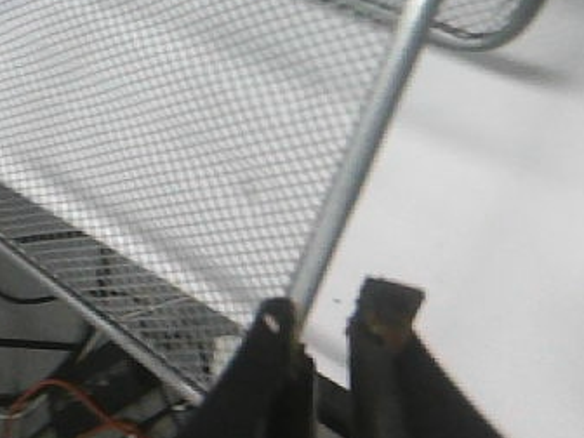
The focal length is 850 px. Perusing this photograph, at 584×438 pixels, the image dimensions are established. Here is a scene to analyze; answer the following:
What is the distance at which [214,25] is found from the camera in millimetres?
344

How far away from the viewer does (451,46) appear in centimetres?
24.5

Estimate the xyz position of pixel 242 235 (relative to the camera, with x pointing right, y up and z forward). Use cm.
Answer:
(-1.9, -0.6, 33.8)

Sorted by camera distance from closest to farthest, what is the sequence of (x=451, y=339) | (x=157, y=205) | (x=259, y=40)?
(x=451, y=339)
(x=259, y=40)
(x=157, y=205)

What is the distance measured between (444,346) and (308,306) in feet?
0.372

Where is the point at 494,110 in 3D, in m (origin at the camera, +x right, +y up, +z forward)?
(0.068, 0.036, 0.284)

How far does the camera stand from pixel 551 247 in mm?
276

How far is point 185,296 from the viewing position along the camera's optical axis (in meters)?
0.353

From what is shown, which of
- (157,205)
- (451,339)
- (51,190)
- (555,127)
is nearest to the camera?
(555,127)

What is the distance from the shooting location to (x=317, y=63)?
1.048ft

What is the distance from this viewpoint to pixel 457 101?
291 millimetres

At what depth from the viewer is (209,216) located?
1.138 ft

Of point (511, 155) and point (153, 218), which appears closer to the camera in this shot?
point (511, 155)

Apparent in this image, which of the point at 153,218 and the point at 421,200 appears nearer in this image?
the point at 421,200

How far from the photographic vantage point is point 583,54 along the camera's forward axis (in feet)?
0.883

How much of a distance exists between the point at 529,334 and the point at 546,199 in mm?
44

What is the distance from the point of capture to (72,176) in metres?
0.388

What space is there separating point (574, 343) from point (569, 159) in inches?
2.27

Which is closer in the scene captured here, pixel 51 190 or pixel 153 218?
pixel 153 218

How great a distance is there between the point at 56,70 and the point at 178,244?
10.8cm

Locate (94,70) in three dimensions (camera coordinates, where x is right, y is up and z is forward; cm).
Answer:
(-8.8, 6.7, 38.1)

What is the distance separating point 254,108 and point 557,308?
136mm

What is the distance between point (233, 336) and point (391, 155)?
9.7 centimetres
